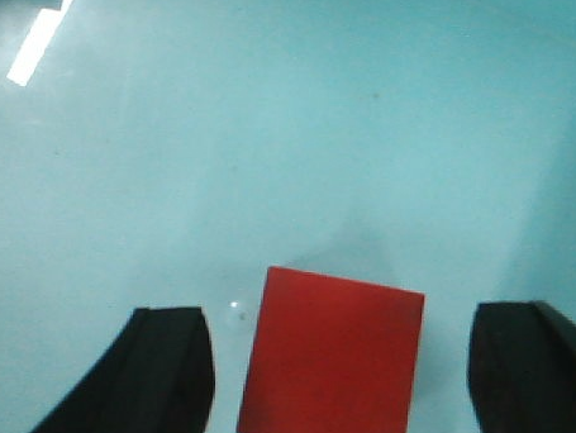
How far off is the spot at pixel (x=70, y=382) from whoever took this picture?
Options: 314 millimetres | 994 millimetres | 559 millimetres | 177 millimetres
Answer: 177 millimetres
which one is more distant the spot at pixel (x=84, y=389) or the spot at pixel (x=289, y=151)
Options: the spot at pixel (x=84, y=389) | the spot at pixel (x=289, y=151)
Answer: the spot at pixel (x=289, y=151)
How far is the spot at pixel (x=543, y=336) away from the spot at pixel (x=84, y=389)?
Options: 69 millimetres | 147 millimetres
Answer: 69 millimetres
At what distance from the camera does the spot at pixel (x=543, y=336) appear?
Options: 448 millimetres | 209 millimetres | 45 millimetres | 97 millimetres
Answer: 97 millimetres
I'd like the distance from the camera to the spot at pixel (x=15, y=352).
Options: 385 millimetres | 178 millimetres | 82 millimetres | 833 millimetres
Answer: 178 millimetres
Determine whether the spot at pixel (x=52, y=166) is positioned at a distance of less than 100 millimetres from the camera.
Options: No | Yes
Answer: No
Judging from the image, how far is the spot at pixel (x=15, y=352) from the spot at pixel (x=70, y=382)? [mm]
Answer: 17 millimetres.
